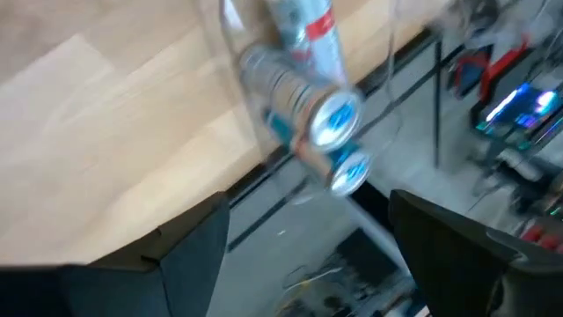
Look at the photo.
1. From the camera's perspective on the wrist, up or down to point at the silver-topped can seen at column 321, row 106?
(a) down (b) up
(b) up
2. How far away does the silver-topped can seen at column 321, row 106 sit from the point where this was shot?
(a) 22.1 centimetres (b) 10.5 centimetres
(a) 22.1 centimetres
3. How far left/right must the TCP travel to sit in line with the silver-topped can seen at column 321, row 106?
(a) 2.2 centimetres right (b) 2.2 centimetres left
(a) 2.2 centimetres right
